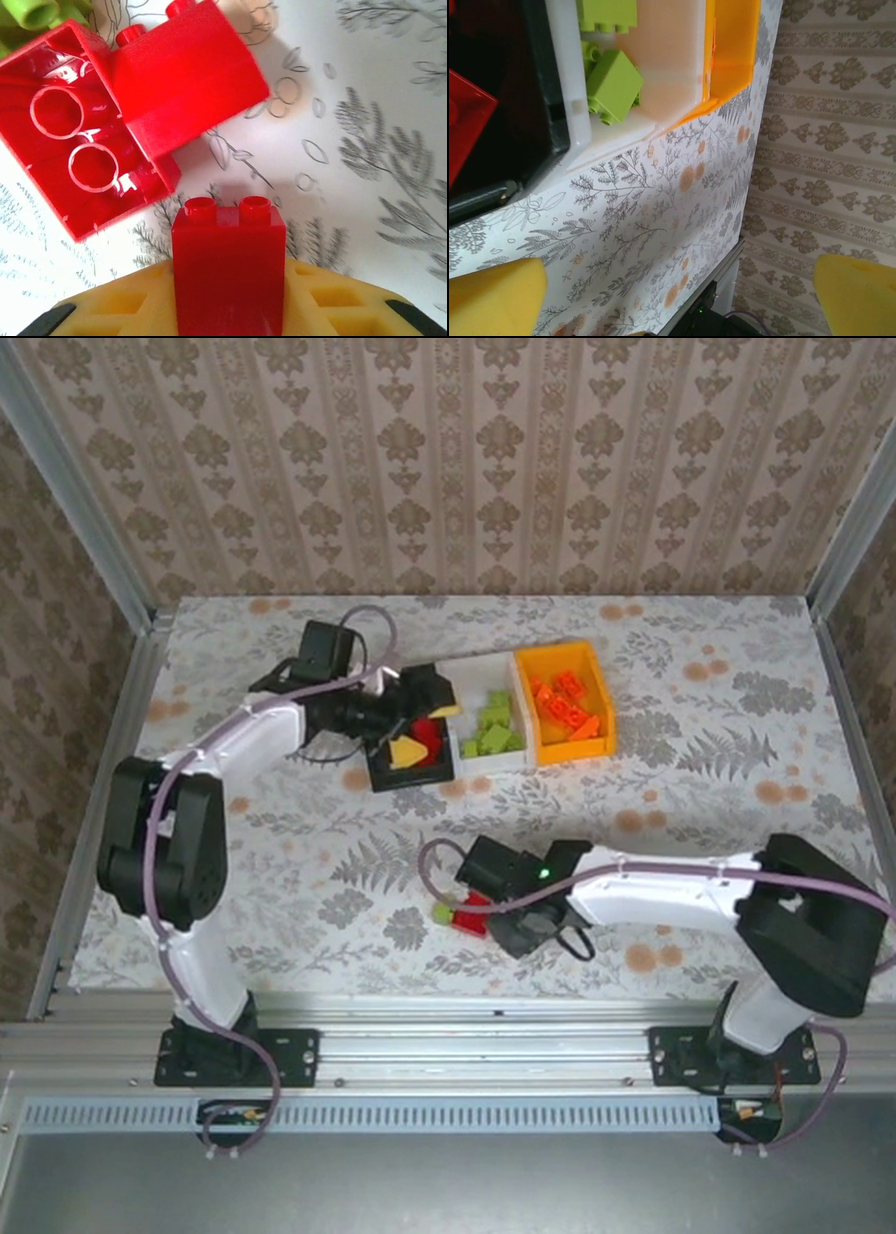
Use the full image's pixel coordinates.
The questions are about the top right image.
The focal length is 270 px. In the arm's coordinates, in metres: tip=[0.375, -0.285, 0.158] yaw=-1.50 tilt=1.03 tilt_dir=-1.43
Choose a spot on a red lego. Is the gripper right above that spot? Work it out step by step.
Red lego: pixel (467, 118)
Spot straight below the gripper: (518, 200)
Offset right in the image ≈ -0.014 m
Offset up in the image ≈ 0.045 m
Image right, in the arm's axes = (cos(yaw), sin(yaw)) = (cos(-1.50), sin(-1.50)) = (0.071, -0.997)
Image up, in the arm's axes = (-sin(yaw), cos(yaw)) = (0.997, 0.071)
Move = offset right × image right + offset up × image up = -0.014 × (0.071, -0.997) + 0.045 × (0.997, 0.071) = (0.044, 0.017) m
New position = tip + move = (0.375, -0.285) + (0.044, 0.017) = (0.419, -0.268) m
Length of the move = √(0.044² + 0.017²) = 0.047 m
Lined up (within 0.02 m)? 0.047 ≥ 0.02, so no
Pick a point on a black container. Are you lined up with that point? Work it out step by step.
Black container: pixel (540, 105)
Spot straight below the gripper: (518, 200)
Offset right in the image ≈ 0.000 m
Offset up in the image ≈ 0.050 m
Image right, in the arm's axes = (cos(yaw), sin(yaw)) = (cos(-1.50), sin(-1.50)) = (0.071, -0.997)
Image up, in the arm's axes = (-sin(yaw), cos(yaw)) = (0.997, 0.071)
Move = offset right × image right + offset up × image up = 0.000 × (0.071, -0.997) + 0.050 × (0.997, 0.071) = (0.050, 0.004) m
New position = tip + move = (0.375, -0.285) + (0.050, 0.004) = (0.425, -0.281) m
Length of the move = √(0.050² + 0.004²) = 0.050 m
Lined up (within 0.02 m)? 0.050 ≥ 0.02, so no
